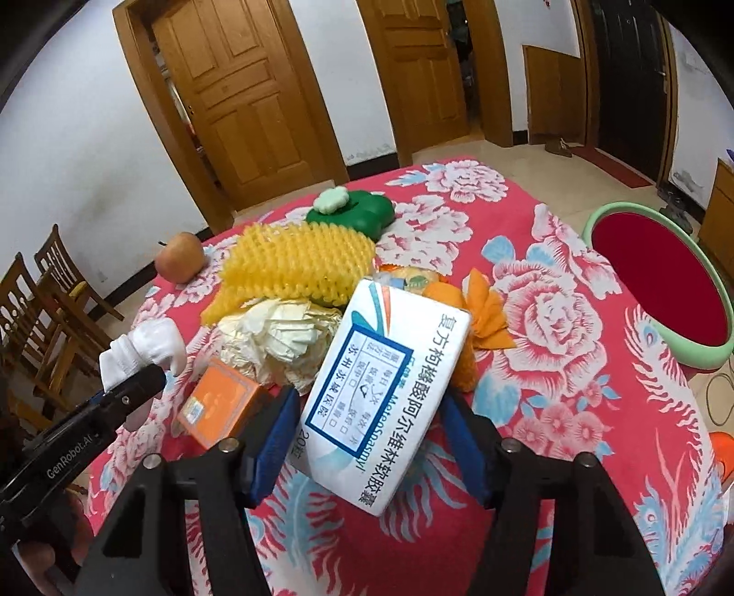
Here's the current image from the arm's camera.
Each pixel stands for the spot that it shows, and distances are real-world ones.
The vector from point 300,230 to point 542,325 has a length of 17 centimeters.
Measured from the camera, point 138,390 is 12 centimeters away.
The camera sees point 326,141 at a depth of 146 centimeters.
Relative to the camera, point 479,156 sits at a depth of 163 centimeters.
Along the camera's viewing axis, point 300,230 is 16 centimeters out.
